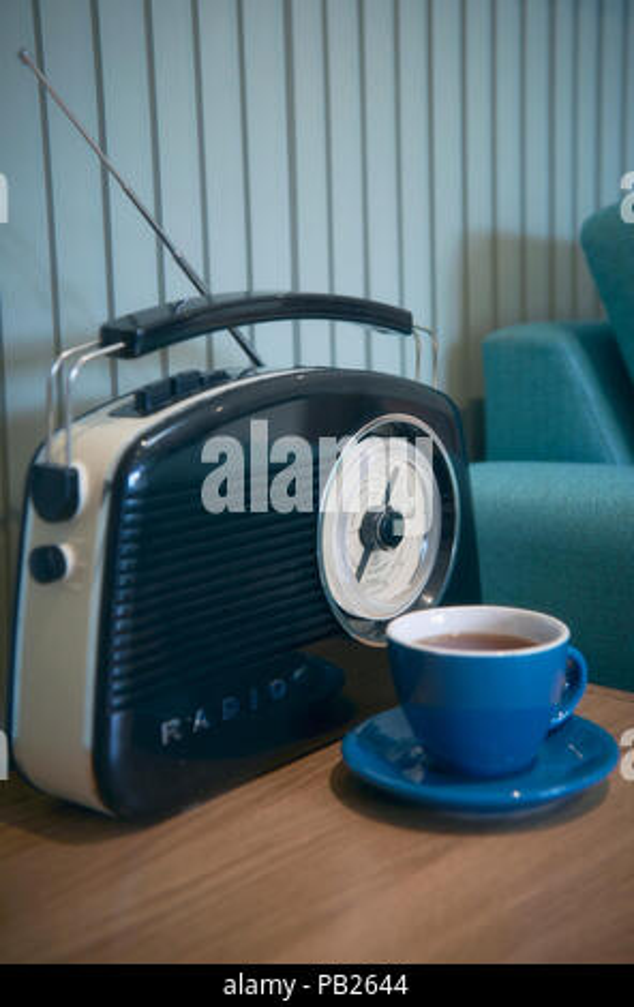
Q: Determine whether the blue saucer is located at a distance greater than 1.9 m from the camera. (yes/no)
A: No.
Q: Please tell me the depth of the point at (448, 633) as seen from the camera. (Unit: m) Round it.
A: 0.85 m.
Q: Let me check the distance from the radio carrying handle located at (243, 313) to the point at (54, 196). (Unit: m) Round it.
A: 0.23 m.
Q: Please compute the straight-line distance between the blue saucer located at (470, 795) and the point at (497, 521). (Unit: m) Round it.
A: 0.43 m.
